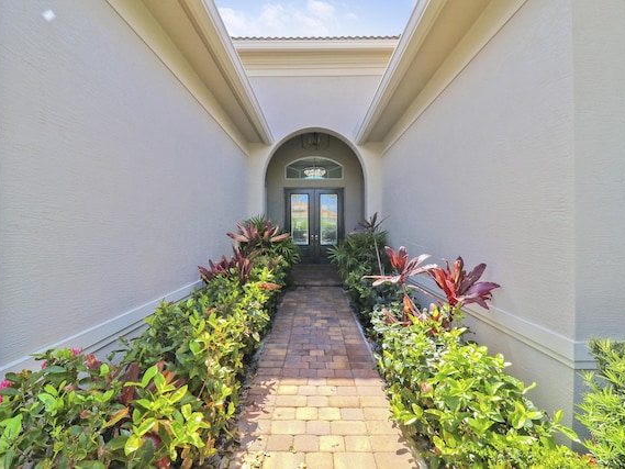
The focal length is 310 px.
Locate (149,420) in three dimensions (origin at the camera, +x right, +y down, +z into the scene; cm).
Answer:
(-71, 81, 130)

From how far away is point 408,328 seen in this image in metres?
2.62

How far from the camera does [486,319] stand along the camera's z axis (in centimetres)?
280

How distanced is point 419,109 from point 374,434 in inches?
169

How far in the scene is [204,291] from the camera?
357cm

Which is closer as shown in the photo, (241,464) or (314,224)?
(241,464)

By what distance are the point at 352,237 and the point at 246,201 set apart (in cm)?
262

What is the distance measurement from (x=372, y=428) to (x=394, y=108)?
4.74m

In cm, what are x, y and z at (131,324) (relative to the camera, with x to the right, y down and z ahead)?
(-154, 77, 254)

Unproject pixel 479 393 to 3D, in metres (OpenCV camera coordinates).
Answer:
(0.90, 0.86, 1.68)

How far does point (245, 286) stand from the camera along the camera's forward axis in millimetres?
3582

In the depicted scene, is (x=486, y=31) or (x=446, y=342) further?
(x=486, y=31)

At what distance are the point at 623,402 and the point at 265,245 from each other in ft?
16.8

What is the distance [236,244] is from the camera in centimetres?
632

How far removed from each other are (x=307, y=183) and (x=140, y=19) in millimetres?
6979

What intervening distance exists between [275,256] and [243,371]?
288 centimetres

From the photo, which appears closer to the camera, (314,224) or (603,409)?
(603,409)

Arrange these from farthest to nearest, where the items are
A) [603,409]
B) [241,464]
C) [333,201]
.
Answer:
1. [333,201]
2. [241,464]
3. [603,409]

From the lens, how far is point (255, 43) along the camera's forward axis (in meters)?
6.74

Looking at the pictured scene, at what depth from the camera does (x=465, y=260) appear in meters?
3.21

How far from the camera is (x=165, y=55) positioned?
3.20m

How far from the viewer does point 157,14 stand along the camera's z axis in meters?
2.94

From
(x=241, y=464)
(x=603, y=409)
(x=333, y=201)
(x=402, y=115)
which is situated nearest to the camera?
(x=603, y=409)
